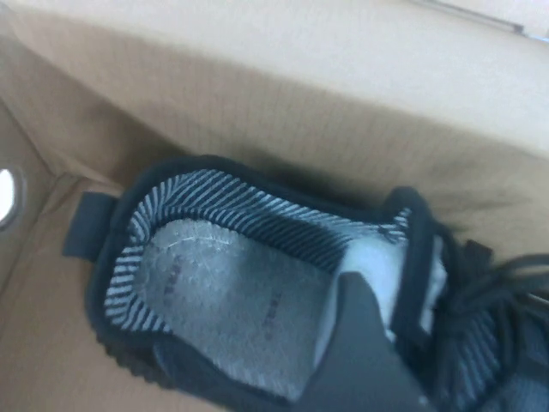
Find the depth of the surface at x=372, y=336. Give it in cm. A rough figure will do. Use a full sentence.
The camera sees the surface at x=372, y=336 at a depth of 9 cm.
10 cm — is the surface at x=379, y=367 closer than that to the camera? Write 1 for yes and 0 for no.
1
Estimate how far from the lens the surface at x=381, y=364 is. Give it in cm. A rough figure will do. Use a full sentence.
In this image, the depth of the surface at x=381, y=364 is roughly 9 cm.
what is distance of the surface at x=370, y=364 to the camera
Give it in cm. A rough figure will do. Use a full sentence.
From where the picture was taken, the surface at x=370, y=364 is about 9 cm away.
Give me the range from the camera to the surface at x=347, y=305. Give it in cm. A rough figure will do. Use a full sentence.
The surface at x=347, y=305 sits 10 cm from the camera.
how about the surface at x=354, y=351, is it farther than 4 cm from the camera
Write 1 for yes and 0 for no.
1
